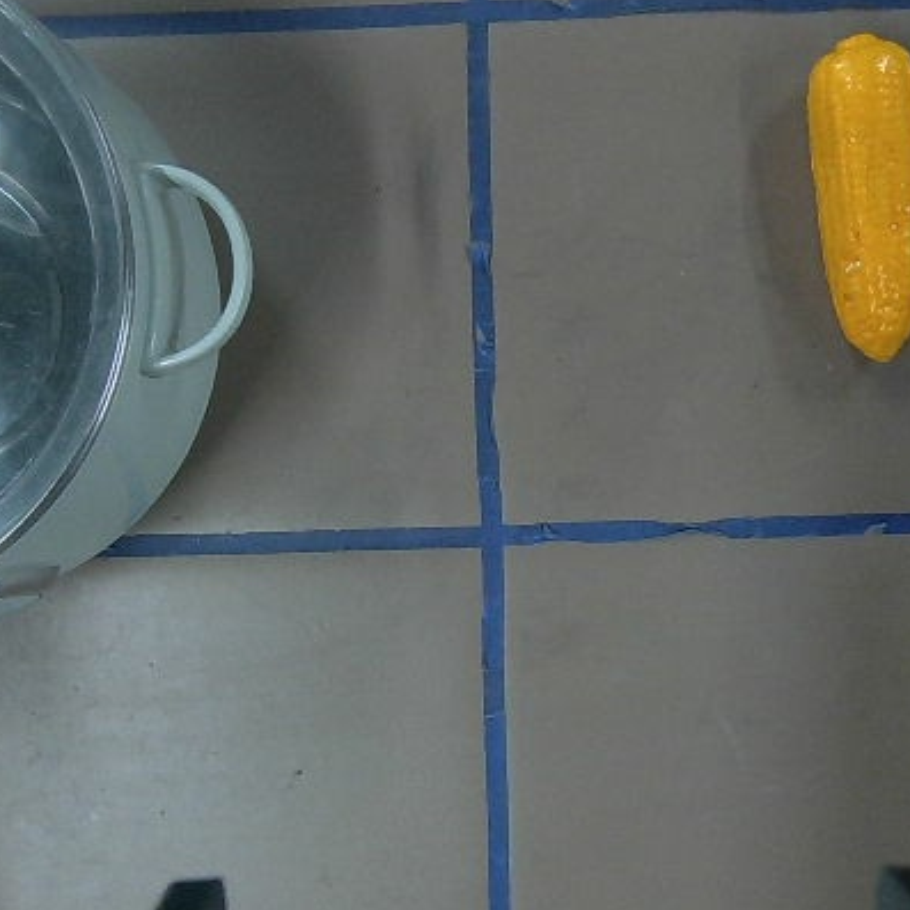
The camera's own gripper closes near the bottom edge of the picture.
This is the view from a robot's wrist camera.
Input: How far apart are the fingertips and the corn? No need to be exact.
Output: ~38 cm
